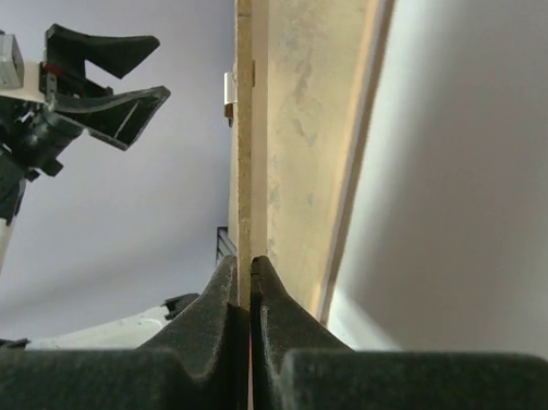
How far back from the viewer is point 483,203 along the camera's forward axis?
0.33 m

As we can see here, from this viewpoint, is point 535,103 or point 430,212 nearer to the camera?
point 535,103

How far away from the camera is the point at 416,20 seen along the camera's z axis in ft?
1.25

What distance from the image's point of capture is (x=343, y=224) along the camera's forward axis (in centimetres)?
50.2

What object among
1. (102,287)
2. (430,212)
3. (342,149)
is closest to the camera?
(430,212)

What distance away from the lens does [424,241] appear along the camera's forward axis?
1.255 feet

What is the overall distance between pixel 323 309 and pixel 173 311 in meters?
0.23

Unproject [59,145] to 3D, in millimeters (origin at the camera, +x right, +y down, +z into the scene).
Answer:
(-257, -72, 555)

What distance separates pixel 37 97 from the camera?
1.601 feet

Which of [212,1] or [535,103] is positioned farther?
[212,1]

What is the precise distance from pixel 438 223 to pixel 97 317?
0.76m

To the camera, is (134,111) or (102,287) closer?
(134,111)

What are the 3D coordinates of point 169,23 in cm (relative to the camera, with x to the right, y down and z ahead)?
(-17.9, -31.0, 80.2)

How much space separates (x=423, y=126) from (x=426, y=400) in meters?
0.37

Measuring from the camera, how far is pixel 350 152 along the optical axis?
1.584 feet

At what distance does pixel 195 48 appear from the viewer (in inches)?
32.70

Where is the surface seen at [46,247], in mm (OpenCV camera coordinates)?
(-419, 78, 847)

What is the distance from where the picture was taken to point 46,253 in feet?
2.79

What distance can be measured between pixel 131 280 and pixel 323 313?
50.8 centimetres

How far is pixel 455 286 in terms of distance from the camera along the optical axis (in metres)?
0.35

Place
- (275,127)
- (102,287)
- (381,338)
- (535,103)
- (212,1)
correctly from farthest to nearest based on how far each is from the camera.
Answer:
1. (102,287)
2. (212,1)
3. (275,127)
4. (381,338)
5. (535,103)

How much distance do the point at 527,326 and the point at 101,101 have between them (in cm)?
42.9

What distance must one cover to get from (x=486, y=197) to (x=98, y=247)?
741 millimetres
